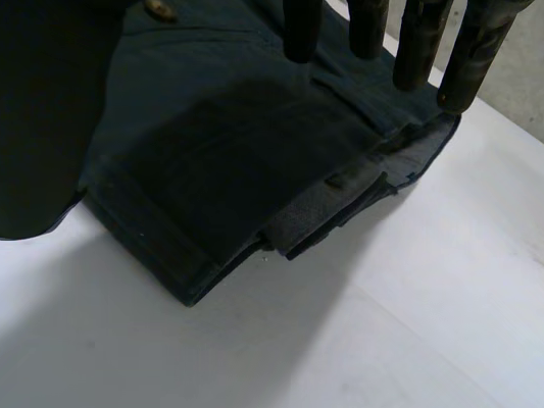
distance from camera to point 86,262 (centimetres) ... 14.3
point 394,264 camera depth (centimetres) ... 21.6
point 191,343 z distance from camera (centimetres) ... 13.7
